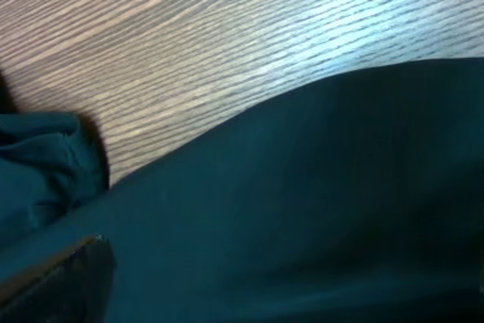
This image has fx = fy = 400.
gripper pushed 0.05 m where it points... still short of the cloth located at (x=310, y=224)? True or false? true
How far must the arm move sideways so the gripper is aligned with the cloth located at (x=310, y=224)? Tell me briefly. For the cloth located at (x=310, y=224): 0.007 m right.
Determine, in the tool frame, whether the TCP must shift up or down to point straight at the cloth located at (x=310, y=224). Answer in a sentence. Move down.
